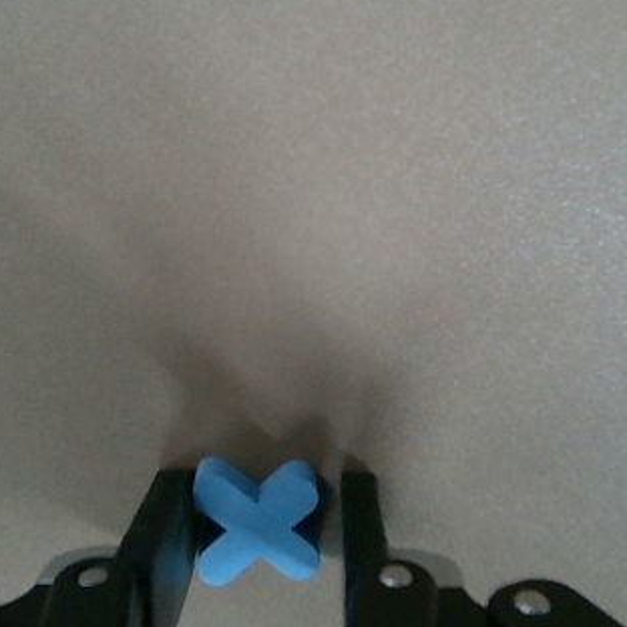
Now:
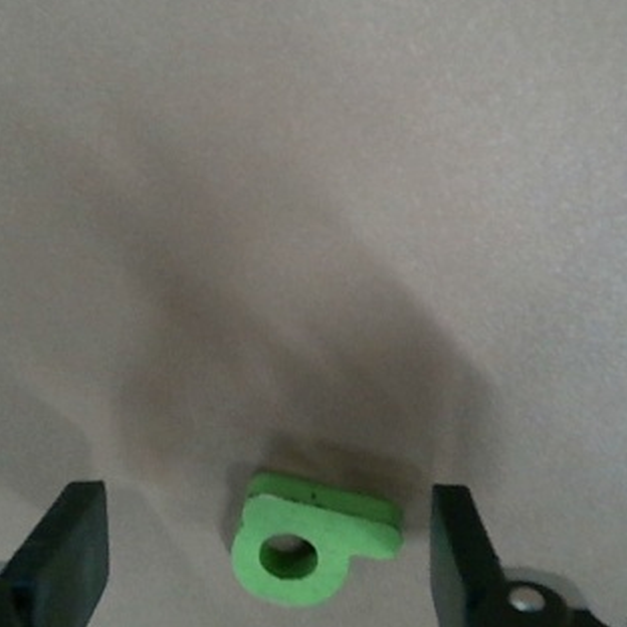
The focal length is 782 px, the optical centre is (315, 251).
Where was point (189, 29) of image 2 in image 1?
[364, 343]
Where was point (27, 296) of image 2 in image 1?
[224, 590]
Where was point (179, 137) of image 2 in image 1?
[360, 437]
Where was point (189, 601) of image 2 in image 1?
out of view
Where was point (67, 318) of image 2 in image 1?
[264, 605]
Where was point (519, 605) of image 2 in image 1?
on the gripper
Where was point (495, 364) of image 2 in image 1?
out of view
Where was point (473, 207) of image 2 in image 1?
out of view
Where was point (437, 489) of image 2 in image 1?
on the gripper
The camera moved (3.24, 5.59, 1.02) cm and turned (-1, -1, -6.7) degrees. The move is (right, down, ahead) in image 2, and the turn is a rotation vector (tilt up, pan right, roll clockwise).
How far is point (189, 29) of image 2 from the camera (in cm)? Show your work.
Same point in image 1: (364, 343)
Lens distortion: small
Without the rotation = (364, 343) rotated by (1, 1, 6.7) degrees = (367, 335)
Parallax in y = 335 - 29 = 306 px
Pixels from centre = 335 - 251 = 84 px
Depth = (focal length * move down - pixels from centre * move ahead) / parallax = (782 * 5.59 - 84 * 1.02) / 306 = (4371.38 - 85.68) / 306 = 4285.7 / 306 = 14.0 cm
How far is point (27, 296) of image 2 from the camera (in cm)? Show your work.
Same point in image 1: (224, 590)
Lens distortion: small
Without the rotation = (224, 590) rotated by (1, 1, 6.7) degrees = (201, 561)
Parallax in y = 561 - 296 = 265 px
Pixels from centre = 561 - 251 = 310 px
Depth = (focal length * move down - pixels from centre * move ahead) / parallax = (782 * 5.59 - 310 * 1.02) / 265 = (4371.38 - 316.2) / 265 = 4055.18 / 265 = 15.3 cm
